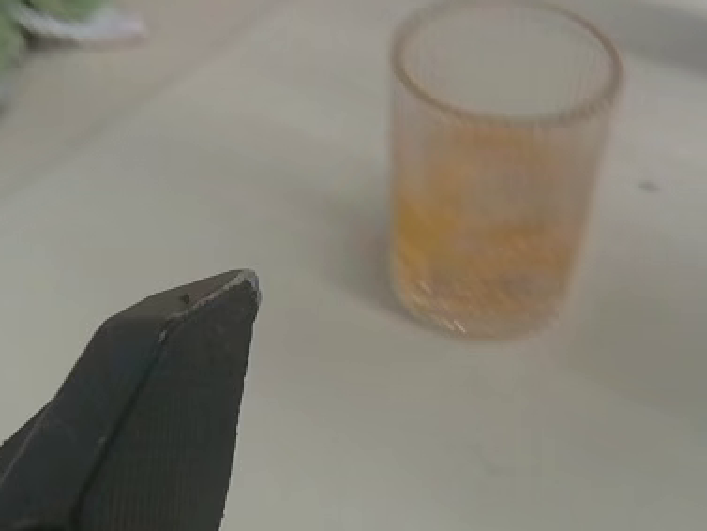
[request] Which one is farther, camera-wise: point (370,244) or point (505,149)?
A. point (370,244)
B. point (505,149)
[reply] A
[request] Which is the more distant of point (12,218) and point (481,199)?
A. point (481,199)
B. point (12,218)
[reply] B
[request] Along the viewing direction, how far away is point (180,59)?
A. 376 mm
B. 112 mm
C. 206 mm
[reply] A
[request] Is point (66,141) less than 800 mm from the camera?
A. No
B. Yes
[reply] B
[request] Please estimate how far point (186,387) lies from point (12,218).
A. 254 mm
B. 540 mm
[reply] A
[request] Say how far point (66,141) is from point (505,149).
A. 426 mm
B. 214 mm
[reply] B
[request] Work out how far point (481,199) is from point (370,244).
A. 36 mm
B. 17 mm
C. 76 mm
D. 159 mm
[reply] C
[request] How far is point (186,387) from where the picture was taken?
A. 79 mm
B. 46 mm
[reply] A
